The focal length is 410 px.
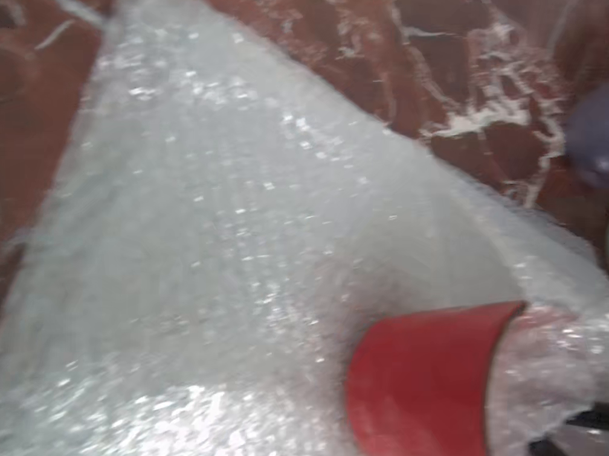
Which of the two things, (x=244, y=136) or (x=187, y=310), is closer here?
(x=187, y=310)

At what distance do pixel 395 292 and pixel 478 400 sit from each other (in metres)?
0.104

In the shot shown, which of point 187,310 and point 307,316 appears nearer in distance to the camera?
point 187,310

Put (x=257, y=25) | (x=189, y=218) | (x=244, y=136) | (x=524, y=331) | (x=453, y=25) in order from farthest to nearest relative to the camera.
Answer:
(x=453, y=25), (x=257, y=25), (x=244, y=136), (x=189, y=218), (x=524, y=331)

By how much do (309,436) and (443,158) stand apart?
0.202 m

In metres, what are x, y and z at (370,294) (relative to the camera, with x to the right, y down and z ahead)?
(0.037, 0.038, 0.243)

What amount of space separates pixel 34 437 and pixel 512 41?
0.425 m

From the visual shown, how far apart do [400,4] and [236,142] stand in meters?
0.174

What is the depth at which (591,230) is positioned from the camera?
38.5cm

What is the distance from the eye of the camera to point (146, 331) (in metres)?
0.171

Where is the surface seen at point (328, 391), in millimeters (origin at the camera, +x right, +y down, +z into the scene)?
(12, 82, 213)

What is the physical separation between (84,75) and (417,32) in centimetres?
23.2

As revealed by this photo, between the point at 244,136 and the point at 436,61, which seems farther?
the point at 436,61

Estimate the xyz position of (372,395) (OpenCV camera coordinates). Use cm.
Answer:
(3.3, 7.9, 20.2)

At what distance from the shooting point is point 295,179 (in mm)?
233

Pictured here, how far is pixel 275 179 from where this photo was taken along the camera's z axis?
22.6 cm

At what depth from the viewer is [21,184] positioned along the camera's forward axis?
16.6cm

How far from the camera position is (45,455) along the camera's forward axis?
147 millimetres

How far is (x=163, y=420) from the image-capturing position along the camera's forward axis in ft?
0.557

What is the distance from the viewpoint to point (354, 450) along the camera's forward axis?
0.700ft

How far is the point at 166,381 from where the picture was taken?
0.170m

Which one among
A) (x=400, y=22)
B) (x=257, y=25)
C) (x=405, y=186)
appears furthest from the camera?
(x=400, y=22)

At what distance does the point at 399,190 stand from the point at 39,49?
0.693 ft
